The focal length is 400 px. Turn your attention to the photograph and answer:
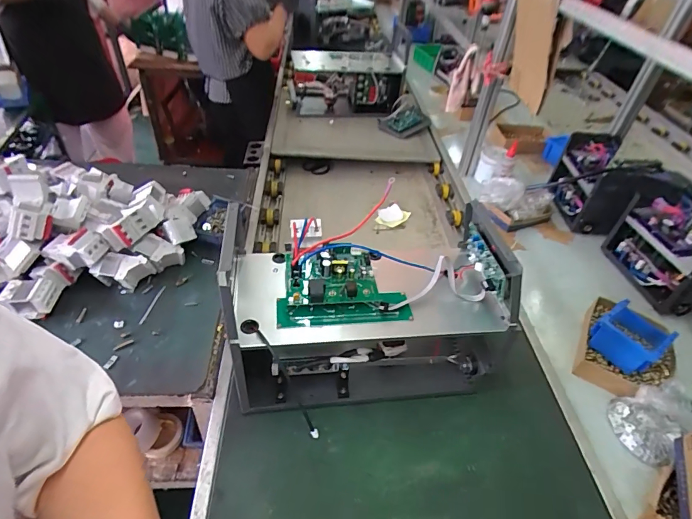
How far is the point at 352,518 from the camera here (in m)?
0.59

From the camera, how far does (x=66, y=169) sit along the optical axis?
108.1 centimetres

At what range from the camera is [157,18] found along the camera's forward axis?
1.88 metres

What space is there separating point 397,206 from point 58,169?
0.96 metres

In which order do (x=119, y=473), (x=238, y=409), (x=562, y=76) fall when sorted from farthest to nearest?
(x=562, y=76) → (x=238, y=409) → (x=119, y=473)

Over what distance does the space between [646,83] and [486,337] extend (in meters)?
1.02

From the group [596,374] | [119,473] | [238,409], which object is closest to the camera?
[119,473]

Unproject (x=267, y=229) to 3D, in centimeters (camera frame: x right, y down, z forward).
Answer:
(-22.1, -8.4, 113.7)

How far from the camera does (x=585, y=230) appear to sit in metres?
1.14

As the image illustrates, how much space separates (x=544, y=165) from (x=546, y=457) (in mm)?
1064

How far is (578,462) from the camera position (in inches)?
25.71

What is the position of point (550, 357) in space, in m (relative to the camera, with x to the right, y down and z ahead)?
(0.440, 0.212, 0.867)

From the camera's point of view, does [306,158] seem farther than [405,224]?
Yes

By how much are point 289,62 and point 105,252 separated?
1528 millimetres

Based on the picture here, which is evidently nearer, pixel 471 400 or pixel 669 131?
pixel 471 400

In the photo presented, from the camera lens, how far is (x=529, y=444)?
67.1 cm

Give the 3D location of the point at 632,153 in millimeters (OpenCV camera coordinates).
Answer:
(1420, -524, 1992)

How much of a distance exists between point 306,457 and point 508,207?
0.86 meters

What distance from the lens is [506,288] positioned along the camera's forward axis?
2.037 feet

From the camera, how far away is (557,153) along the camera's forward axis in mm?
1405

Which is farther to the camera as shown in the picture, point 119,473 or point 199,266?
point 199,266

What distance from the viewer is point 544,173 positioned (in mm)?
1343
